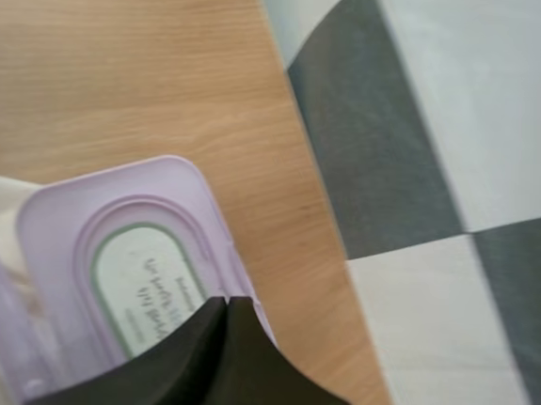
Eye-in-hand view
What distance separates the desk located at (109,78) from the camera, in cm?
20.4 centimetres.
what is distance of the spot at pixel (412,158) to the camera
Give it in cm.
21.3 centimetres.
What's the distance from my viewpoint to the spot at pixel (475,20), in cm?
17.6 centimetres.
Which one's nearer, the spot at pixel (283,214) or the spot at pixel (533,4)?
The spot at pixel (533,4).
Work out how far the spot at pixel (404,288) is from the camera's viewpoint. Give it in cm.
23.2 centimetres.
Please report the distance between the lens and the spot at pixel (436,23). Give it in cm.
18.9 centimetres.
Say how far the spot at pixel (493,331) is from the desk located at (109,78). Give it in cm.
25.4 centimetres.
